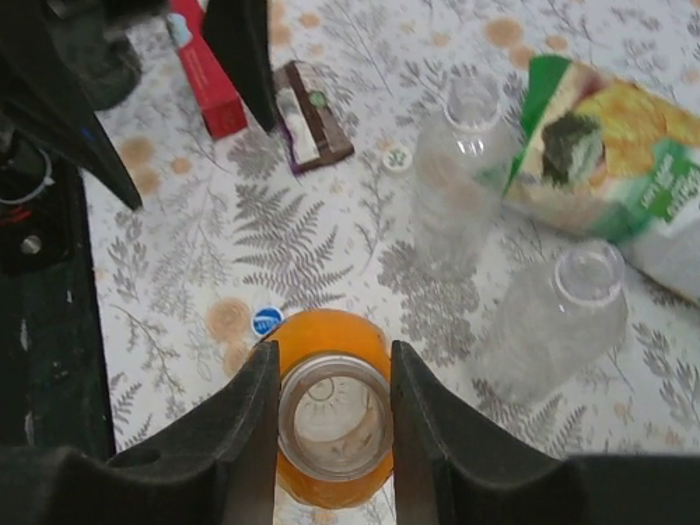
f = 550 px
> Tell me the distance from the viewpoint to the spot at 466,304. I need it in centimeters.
about 47.0 centimeters
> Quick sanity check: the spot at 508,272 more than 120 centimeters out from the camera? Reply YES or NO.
NO
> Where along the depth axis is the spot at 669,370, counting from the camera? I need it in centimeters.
about 43.4 centimeters
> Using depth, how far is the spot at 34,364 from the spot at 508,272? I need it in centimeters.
about 42.9 centimeters
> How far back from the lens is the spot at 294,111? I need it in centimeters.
about 54.6 centimeters
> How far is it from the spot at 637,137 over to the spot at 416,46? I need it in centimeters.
about 27.0 centimeters
